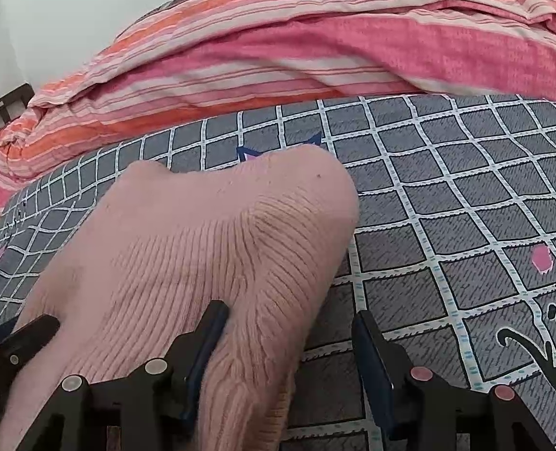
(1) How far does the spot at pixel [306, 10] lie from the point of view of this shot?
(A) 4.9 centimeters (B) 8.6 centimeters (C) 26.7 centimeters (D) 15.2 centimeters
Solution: C
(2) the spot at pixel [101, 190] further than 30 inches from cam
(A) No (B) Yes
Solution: A
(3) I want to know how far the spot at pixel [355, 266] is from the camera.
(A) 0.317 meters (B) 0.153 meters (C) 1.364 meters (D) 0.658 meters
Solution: B
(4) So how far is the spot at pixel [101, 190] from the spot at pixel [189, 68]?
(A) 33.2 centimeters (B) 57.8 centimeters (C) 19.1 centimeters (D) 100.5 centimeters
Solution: C
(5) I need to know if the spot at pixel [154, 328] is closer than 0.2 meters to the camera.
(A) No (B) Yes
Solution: B
